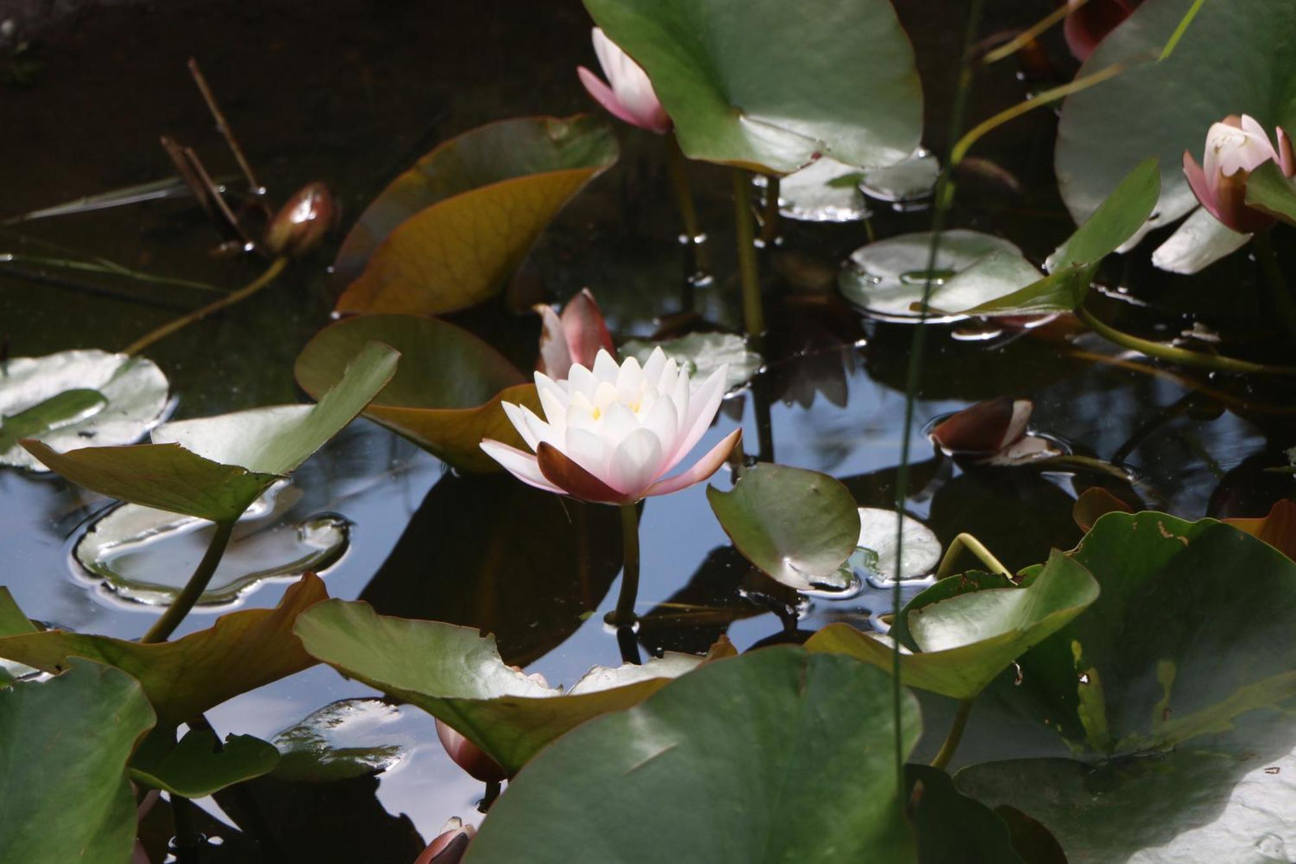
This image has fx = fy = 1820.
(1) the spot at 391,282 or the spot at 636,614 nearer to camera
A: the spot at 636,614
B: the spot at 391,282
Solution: A
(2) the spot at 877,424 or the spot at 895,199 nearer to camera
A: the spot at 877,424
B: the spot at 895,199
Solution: A
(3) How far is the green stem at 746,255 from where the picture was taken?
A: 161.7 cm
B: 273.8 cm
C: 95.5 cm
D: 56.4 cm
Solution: C
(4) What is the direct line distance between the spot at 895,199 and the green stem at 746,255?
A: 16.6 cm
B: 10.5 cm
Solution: A
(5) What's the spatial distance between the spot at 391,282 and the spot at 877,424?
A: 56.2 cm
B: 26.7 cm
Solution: B
